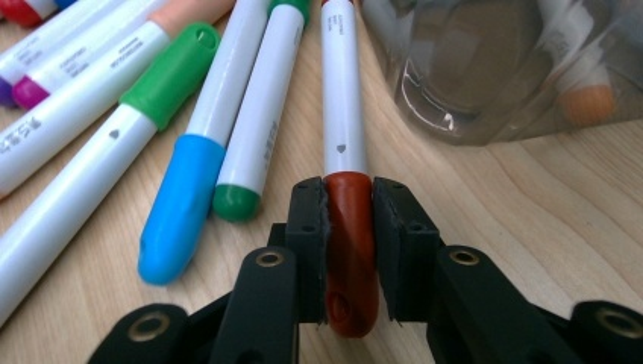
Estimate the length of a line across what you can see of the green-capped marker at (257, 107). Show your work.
Actual span ≈ 1.4 cm
Endpoints: (242, 103), (281, 114)
Span in pixels = √((281 - 242)² + (114 - 103)²) = 41 px
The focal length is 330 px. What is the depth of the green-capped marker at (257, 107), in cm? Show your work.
Distance from the camera = focal length · actual span / span in pixels = 330 · 1.4 / 41 = 11.3 cm
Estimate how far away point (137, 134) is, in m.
0.114
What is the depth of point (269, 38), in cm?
13.0
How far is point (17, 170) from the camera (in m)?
0.111
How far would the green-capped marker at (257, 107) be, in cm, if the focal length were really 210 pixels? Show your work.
Distance from the camera = focal length · actual span / span in pixels = 210 · 1.4 / 41 = 7.2 cm
